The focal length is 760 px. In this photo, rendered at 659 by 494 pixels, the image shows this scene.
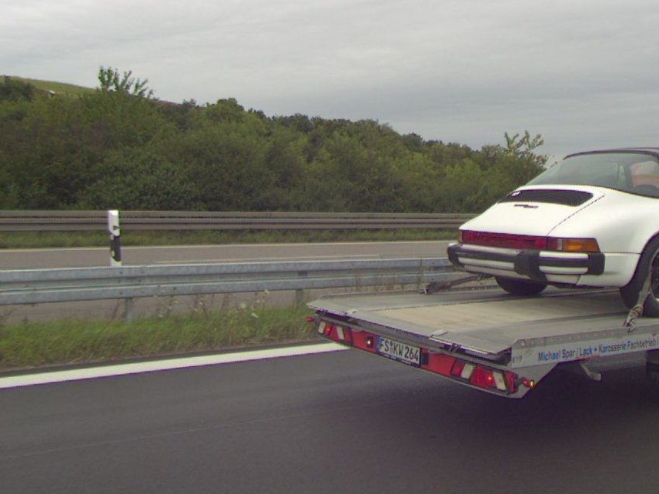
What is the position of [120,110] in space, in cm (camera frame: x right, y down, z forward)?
(-792, -499, 2865)

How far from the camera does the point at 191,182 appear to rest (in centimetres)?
2545

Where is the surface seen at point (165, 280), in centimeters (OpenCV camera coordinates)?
(-167, 32, 779)

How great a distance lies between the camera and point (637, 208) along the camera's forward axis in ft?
17.7

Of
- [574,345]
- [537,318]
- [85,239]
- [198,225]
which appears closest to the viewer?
[574,345]

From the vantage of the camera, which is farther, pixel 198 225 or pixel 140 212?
pixel 198 225

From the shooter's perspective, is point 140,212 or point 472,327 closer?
point 472,327

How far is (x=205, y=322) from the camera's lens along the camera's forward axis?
4897mm

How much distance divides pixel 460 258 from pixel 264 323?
1.28m

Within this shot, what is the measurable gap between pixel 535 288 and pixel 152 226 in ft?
62.4

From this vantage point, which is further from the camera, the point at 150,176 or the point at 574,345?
the point at 150,176

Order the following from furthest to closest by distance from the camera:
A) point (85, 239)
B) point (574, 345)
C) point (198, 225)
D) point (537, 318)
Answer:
point (198, 225) → point (85, 239) → point (537, 318) → point (574, 345)

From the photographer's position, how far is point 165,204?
24862mm

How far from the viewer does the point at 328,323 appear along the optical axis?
4.68 m

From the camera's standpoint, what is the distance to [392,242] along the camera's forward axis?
14.3ft

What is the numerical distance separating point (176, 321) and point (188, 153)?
74.3 ft

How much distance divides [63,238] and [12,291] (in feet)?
45.4

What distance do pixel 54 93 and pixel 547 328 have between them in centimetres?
2772

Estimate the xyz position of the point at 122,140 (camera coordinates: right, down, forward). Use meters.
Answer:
(-7.00, -3.48, 25.53)

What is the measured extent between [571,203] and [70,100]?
2866cm

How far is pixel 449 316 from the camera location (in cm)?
515

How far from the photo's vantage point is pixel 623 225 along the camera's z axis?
5.35 metres

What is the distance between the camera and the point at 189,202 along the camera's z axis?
25.3 metres
